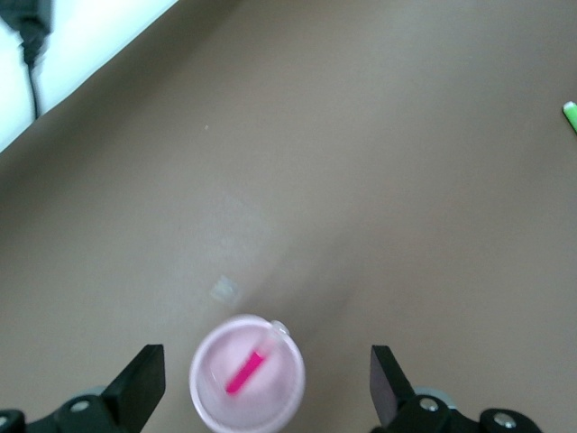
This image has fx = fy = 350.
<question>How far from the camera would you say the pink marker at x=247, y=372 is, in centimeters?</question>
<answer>The camera is 32.2 cm from the pink marker at x=247, y=372.</answer>
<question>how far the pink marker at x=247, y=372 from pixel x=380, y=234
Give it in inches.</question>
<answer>About 8.6 in.</answer>
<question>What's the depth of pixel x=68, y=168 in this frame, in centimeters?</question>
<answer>Estimated at 38.4 cm.</answer>
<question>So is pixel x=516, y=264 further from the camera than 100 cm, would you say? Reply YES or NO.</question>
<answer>NO</answer>
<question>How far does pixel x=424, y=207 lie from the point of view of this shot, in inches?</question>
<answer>Around 17.3 in.</answer>
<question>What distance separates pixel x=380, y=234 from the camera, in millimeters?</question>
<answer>Roughly 424 mm from the viewpoint.</answer>
